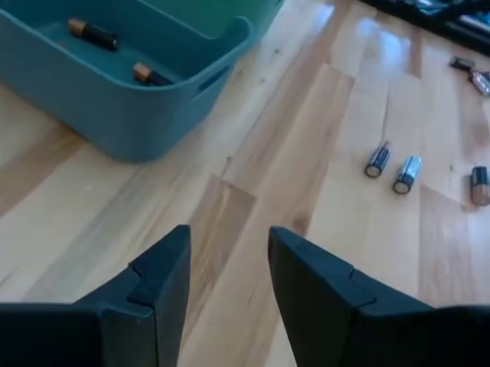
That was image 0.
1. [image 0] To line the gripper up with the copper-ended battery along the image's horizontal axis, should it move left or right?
left
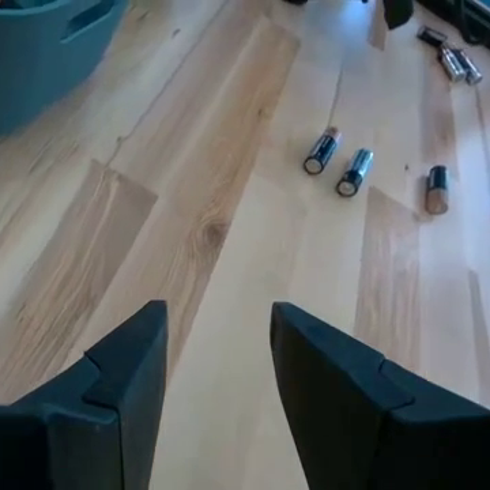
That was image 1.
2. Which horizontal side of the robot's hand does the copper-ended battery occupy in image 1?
right
